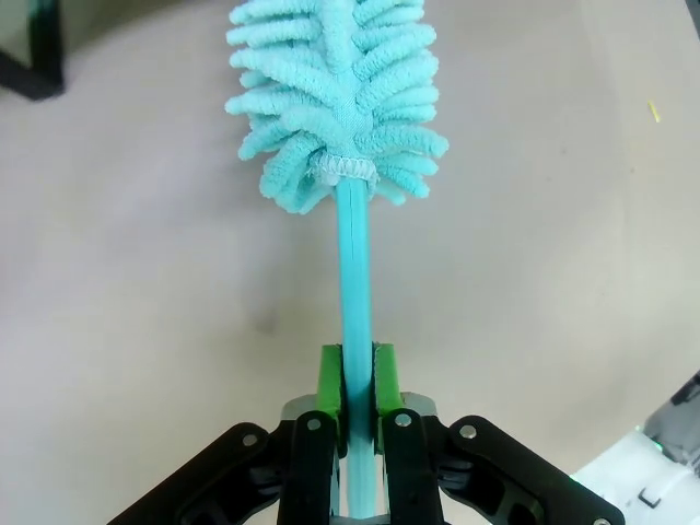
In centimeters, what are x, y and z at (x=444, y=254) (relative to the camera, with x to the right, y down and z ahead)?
(5.6, -0.9, 23.4)

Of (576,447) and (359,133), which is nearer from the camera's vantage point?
(359,133)

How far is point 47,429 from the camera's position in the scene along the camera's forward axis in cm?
19.5

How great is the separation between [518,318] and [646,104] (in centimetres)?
23.0

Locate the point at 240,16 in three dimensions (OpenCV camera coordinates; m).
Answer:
(-0.042, -0.096, 0.126)

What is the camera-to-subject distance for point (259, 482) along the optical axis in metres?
0.098

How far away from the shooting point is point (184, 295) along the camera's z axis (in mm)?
205

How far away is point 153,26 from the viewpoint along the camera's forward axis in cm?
17.6

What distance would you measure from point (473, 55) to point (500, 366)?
20.9cm

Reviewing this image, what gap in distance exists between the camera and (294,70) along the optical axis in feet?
0.376

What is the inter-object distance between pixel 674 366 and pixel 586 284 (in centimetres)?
20.3

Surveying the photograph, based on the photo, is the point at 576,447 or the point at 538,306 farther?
the point at 576,447

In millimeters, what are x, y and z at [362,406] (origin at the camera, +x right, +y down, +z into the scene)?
(4, 48, 133)

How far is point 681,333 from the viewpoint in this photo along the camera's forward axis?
0.313 meters

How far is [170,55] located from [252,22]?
0.286ft

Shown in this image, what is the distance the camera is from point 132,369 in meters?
0.204

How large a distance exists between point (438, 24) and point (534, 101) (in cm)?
8.3

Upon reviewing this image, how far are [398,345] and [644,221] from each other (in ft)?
0.792

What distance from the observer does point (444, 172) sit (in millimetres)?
226

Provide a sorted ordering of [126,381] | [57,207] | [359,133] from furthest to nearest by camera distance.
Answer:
[126,381] > [57,207] > [359,133]

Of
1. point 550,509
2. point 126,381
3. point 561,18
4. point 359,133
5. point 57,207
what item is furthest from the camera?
point 561,18

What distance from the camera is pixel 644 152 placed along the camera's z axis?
0.263 meters
